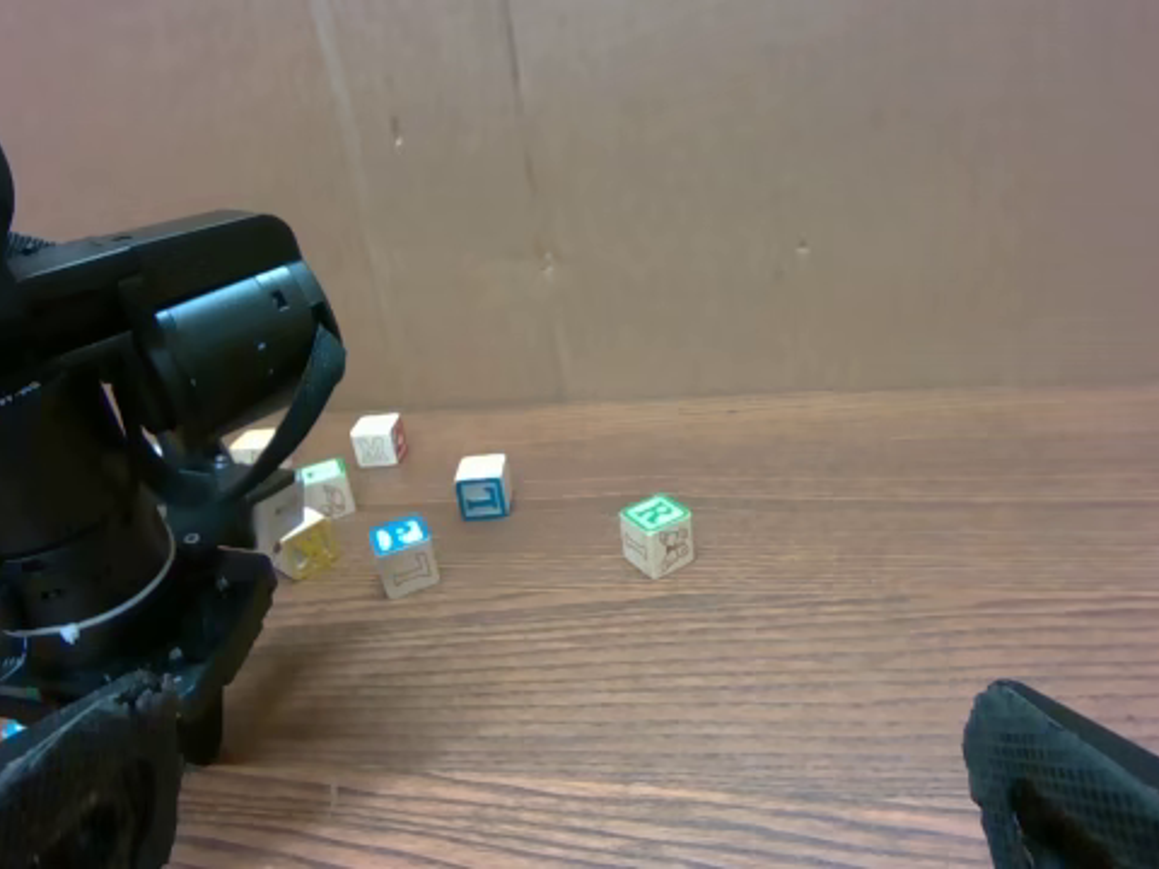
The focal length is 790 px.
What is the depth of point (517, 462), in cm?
56.6
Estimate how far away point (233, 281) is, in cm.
24.8
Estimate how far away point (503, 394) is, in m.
0.665
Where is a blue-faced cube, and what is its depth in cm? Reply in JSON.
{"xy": [399, 539], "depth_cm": 43.4}
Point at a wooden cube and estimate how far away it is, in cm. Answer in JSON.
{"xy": [307, 566], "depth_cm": 46.3}
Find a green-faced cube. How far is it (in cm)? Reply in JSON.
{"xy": [657, 520], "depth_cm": 41.7}
